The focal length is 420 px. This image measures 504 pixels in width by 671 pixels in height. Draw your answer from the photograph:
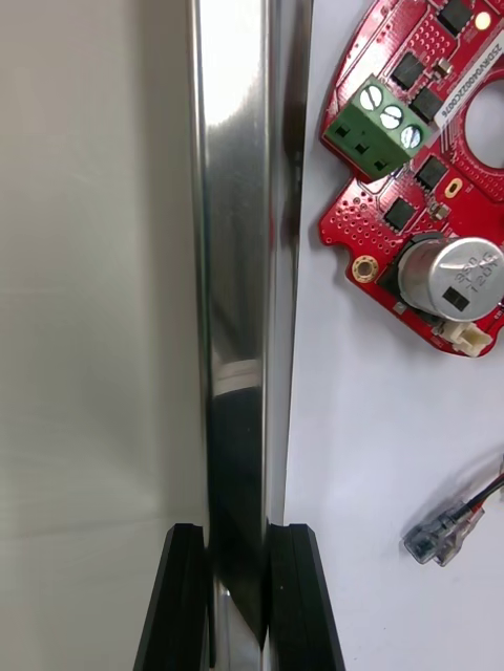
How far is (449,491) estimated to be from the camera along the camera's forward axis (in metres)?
0.135

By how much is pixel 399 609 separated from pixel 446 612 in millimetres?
22

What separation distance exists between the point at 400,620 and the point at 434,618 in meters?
0.015

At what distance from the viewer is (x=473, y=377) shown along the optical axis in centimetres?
12.3

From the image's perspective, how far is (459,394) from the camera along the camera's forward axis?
0.407 feet

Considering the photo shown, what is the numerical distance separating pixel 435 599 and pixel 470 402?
82 mm

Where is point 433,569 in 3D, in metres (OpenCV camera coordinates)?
(0.068, 0.084, 0.146)

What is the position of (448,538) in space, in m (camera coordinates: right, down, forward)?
(0.070, 0.069, 0.139)

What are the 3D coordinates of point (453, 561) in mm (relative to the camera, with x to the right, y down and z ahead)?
(76, 82, 148)

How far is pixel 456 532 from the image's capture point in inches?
5.43

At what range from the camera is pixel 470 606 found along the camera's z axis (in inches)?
6.21

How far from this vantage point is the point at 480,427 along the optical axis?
130 mm

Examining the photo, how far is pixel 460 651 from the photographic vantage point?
0.165 m

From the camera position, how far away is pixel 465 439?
13.0 centimetres

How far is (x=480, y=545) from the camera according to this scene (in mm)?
148
